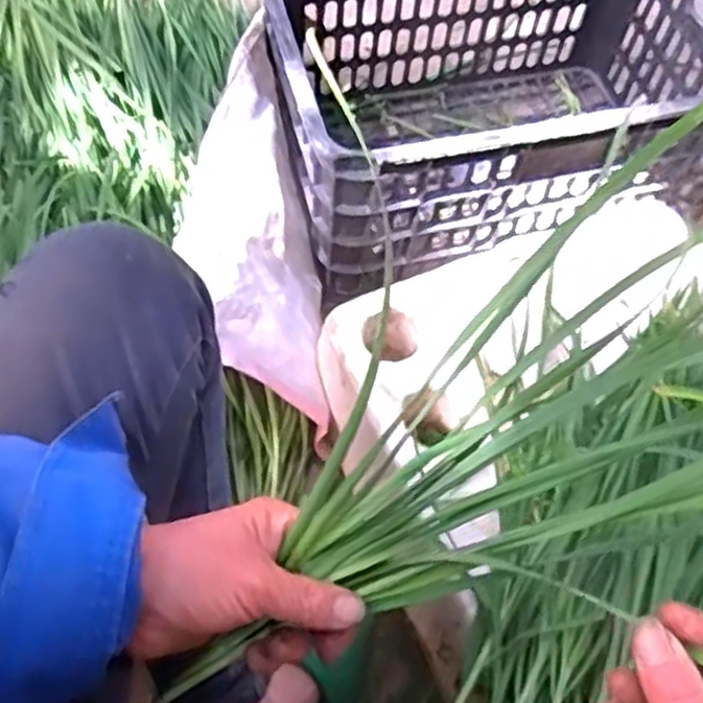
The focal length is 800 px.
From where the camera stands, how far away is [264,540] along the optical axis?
15.58 inches

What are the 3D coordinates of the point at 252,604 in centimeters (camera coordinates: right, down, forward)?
(-4.6, 11.5, 37.5)

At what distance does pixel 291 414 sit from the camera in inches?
29.27

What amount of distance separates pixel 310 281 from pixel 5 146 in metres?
0.338

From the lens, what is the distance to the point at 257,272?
71.6 centimetres

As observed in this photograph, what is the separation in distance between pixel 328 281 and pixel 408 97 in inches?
13.66

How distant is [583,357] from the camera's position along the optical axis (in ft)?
1.355

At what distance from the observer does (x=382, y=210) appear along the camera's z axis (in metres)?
0.734

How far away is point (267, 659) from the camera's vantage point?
406 millimetres

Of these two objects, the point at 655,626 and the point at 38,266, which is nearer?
the point at 655,626

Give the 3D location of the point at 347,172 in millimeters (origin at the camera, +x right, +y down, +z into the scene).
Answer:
(-4, -156, 686)

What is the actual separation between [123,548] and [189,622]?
52mm

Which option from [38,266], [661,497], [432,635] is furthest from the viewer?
[432,635]

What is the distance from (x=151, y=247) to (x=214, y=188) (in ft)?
1.070

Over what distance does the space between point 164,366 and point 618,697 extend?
0.908 ft

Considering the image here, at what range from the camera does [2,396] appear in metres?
0.442

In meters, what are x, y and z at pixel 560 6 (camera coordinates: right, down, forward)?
(0.265, -0.437, 0.982)

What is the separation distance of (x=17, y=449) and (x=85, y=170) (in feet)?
1.568

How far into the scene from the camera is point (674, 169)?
0.830 metres

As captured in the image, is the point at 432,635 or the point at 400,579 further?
the point at 432,635

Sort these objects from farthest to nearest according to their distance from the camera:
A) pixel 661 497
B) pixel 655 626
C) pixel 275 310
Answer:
pixel 275 310 → pixel 661 497 → pixel 655 626

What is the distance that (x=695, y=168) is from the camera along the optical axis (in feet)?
2.724

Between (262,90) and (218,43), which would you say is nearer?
(262,90)
